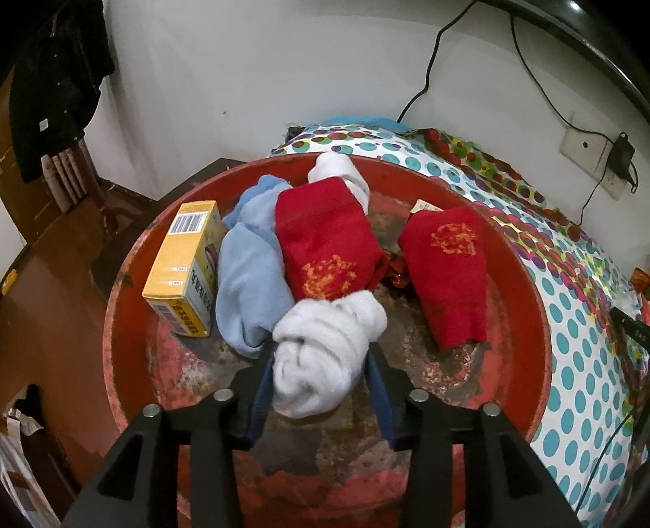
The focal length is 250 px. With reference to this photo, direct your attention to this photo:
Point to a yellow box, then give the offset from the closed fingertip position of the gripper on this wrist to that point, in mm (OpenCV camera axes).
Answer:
(183,267), offset (-79, -42, -2)

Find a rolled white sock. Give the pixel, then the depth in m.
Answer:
(320, 358), 0.100 m

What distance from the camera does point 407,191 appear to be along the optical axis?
24.7 centimetres

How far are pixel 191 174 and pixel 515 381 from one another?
3.369ft

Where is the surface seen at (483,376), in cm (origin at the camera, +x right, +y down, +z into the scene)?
(11.8, 7.0, 14.2)

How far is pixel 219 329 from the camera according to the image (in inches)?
5.38

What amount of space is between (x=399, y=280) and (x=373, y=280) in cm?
2.9

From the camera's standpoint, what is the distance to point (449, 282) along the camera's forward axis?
0.143 m

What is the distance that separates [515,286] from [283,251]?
19.2cm

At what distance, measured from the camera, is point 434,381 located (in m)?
0.142

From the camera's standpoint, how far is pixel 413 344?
0.160 metres

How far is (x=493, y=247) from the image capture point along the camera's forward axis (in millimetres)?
190

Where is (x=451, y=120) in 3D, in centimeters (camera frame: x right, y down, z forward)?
(21.9, -26.8, 31.5)

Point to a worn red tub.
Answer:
(540,325)

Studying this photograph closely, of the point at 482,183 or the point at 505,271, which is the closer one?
the point at 505,271

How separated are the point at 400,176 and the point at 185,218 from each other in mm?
211

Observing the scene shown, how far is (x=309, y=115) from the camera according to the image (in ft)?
1.434

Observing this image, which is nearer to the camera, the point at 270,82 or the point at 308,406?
the point at 308,406

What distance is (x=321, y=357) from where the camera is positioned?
0.100 meters

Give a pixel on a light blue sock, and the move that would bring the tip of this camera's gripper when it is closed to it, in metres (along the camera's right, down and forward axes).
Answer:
(252, 280), offset (-0.035, -0.035, -0.005)

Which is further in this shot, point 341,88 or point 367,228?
point 341,88
